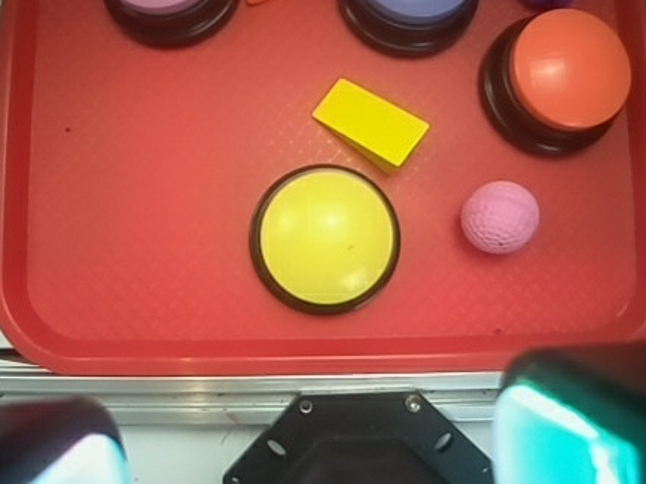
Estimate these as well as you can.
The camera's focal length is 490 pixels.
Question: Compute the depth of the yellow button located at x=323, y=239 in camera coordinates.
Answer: The distance from the camera to the yellow button located at x=323, y=239 is 25.6 centimeters.

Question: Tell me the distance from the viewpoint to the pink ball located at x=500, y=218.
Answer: From where the picture was taken, the pink ball located at x=500, y=218 is about 25.5 centimeters away.

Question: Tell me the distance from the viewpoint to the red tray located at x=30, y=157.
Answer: The camera is separated from the red tray located at x=30, y=157 by 29.5 centimeters.

